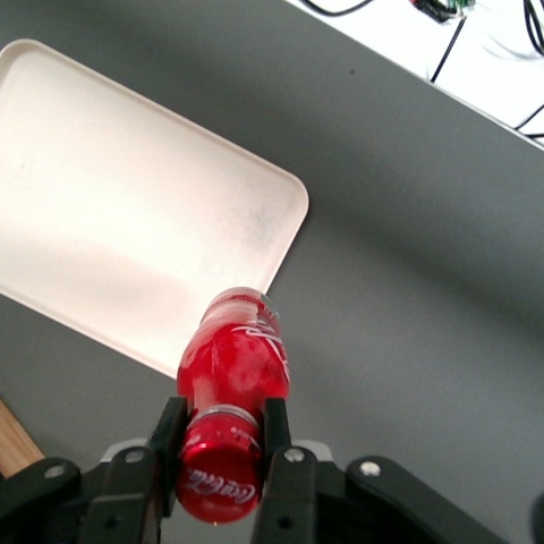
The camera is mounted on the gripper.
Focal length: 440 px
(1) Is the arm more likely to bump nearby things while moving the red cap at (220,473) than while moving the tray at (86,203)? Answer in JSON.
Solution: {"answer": "no"}
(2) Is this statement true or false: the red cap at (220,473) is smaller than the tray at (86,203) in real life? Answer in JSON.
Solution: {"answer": "true"}
